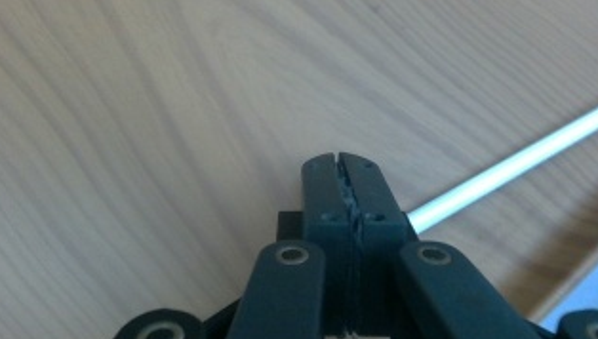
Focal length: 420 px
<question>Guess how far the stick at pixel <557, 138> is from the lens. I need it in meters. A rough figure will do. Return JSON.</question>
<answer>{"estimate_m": 0.11}</answer>
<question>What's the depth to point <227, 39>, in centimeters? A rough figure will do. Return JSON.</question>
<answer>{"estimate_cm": 12}</answer>
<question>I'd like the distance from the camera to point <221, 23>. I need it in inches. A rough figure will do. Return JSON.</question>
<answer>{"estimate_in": 5}</answer>
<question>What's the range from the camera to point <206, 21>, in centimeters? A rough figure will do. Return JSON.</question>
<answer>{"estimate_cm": 12}</answer>
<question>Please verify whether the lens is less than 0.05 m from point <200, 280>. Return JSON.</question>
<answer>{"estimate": false}</answer>
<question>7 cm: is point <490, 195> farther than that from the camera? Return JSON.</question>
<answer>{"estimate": true}</answer>
